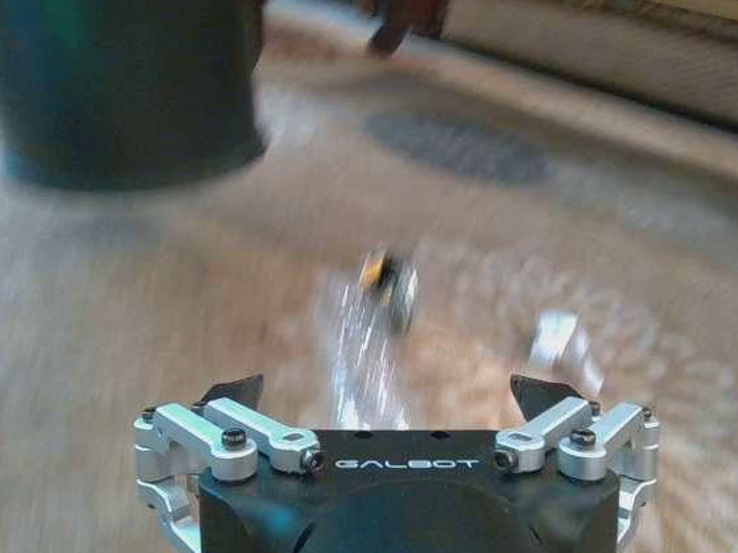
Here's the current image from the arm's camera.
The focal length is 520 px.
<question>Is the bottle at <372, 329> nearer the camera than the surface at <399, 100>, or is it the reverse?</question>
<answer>the bottle at <372, 329></answer>
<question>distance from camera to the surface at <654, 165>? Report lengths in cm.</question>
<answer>116.2 cm</answer>
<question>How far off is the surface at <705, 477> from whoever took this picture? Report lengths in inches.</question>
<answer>16.0 in</answer>
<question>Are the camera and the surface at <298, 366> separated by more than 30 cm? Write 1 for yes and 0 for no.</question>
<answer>1</answer>
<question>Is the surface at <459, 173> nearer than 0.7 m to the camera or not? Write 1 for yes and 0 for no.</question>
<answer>0</answer>
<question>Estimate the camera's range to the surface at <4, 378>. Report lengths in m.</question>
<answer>0.343 m</answer>
